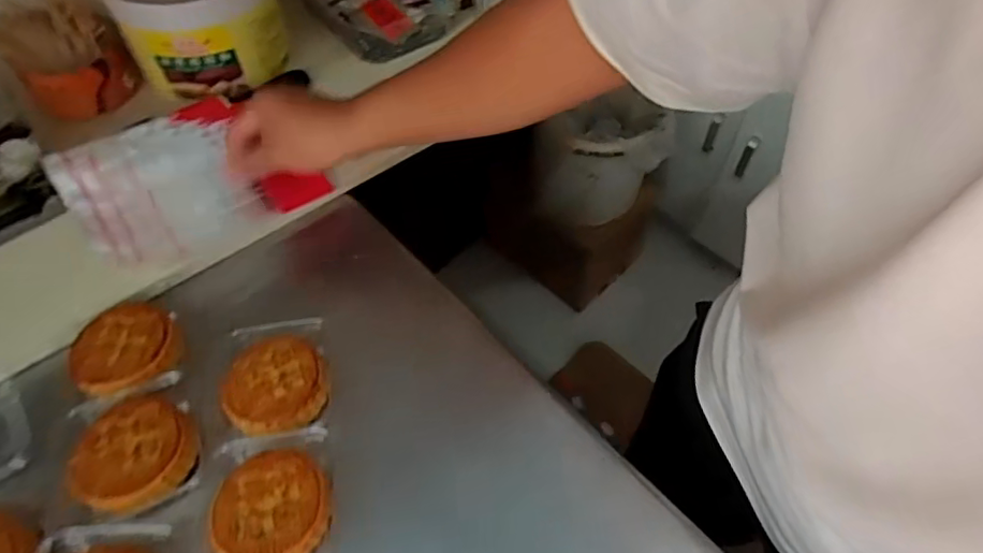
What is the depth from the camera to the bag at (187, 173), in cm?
52.6
